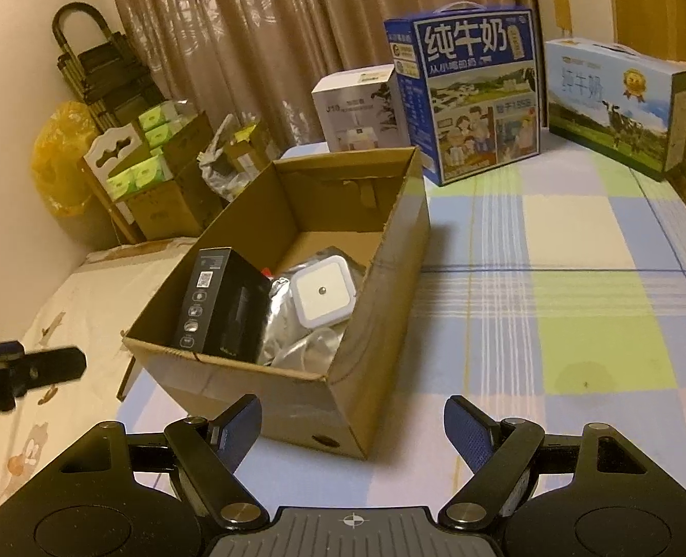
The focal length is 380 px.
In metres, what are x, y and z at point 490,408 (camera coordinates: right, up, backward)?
(0.133, -0.115, -0.313)

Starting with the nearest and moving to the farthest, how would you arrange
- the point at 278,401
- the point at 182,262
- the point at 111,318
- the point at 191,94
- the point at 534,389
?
the point at 278,401 → the point at 534,389 → the point at 182,262 → the point at 111,318 → the point at 191,94

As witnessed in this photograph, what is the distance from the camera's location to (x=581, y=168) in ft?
1.845

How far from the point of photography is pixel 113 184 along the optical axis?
1.173 meters

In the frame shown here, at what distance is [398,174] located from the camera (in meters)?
0.475

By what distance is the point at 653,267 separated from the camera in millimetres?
371

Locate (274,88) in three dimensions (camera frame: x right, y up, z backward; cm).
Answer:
(-32.4, 90.3, -164.1)

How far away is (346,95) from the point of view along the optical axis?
1.912ft

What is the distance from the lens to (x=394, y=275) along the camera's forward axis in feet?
1.165

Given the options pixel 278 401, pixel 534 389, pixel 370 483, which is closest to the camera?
pixel 278 401

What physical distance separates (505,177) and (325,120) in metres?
0.319

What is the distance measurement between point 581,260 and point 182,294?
1.536ft

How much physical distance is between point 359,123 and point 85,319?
1.157 meters

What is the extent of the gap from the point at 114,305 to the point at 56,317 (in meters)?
0.383

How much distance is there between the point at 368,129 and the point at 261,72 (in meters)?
1.305

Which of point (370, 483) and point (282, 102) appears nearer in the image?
point (370, 483)

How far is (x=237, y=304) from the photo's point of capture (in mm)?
368

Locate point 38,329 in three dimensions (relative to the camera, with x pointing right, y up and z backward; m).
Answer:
(-1.253, -0.179, -1.205)

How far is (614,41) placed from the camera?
52.5 centimetres

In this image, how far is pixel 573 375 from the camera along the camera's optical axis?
0.310 meters

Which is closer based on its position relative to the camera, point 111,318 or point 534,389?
point 534,389

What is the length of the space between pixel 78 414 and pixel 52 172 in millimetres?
1002

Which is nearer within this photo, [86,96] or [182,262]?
[182,262]
